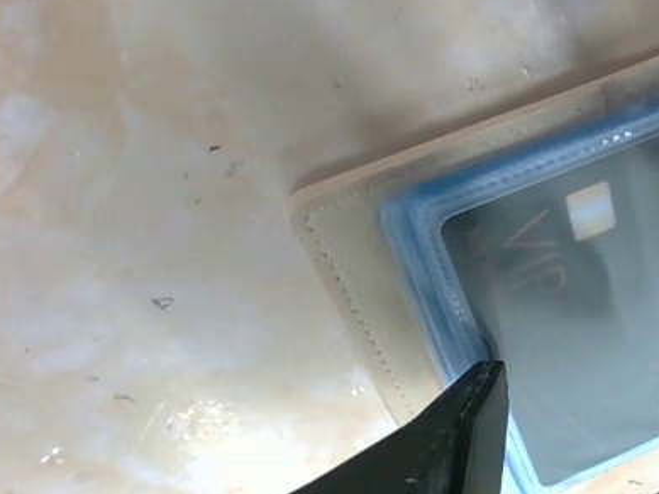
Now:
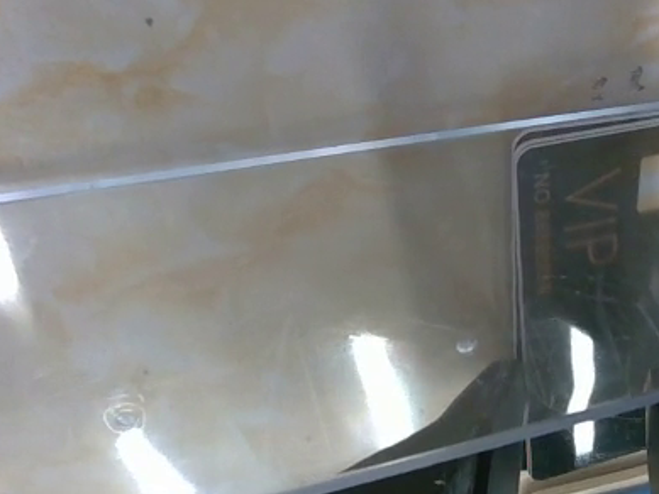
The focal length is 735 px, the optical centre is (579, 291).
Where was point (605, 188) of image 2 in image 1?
moved
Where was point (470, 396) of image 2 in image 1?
on the gripper
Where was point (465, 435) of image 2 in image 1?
on the gripper
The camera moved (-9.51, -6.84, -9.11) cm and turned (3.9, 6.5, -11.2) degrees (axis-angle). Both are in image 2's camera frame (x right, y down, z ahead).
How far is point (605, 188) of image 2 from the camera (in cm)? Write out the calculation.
In image 1: it moved, so can't triangulate
Depth by eye: about 13.0 cm
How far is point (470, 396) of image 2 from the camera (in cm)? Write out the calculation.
In image 1: it moves with the camera, so can't triangulate
Depth by eye: about 12.2 cm
